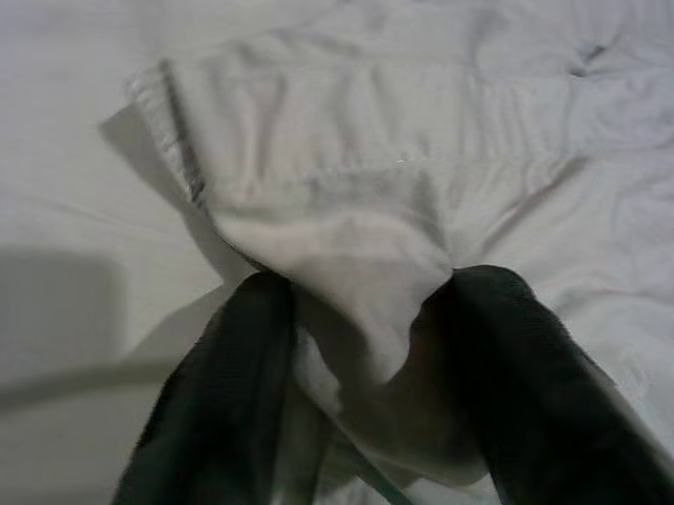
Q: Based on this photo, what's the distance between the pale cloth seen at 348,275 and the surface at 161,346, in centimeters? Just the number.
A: 4.3
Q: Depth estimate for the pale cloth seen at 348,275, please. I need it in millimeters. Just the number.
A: 81
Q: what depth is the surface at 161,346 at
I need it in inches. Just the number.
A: 3.5
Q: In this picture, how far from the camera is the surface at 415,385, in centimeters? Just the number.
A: 8.0
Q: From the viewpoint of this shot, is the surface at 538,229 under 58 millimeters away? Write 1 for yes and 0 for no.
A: 0
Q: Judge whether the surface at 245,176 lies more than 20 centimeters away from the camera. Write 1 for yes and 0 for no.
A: 0
